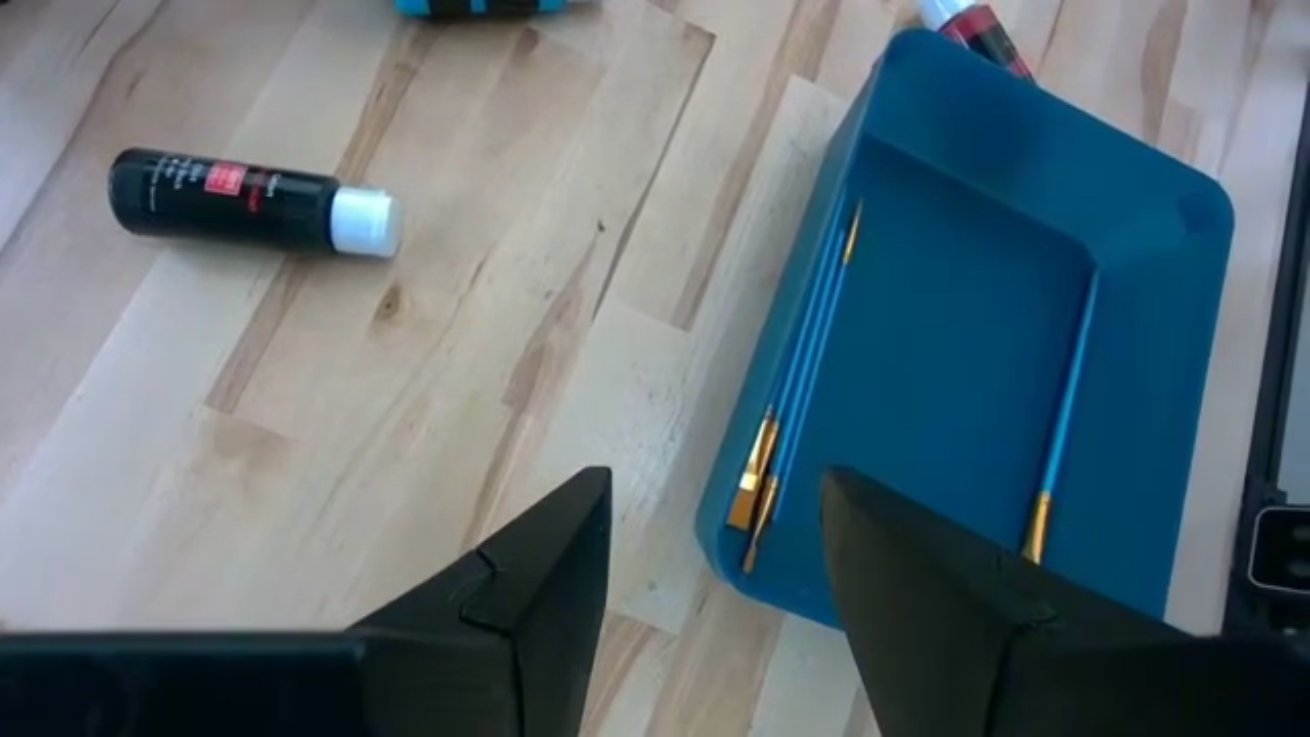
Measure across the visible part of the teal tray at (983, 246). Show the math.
Physical size ≈ 18.9 cm
Edge pixels: (776, 291), (1194, 442)
Size in pixels = √((1194 - 776)² + (442 - 291)²) = 444 px
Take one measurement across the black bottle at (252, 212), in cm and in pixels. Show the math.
Physical size ≈ 2.9 cm
Edge pixels: (250, 239), (258, 165)
Size in pixels = √((258 - 250)² + (239 - 165)²) = 74 px
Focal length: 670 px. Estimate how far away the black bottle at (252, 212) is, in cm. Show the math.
Distance from the camera = focal length · physical size / size in pixels = 670 · 2.9 / 74 = 26.3 cm
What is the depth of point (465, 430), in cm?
28.5
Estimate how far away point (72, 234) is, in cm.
26.8
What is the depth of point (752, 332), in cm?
32.0
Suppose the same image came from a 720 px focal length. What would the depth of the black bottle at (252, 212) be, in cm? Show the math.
Distance from the camera = focal length · physical size / size in pixels = 720 · 2.9 / 74 = 28.2 cm
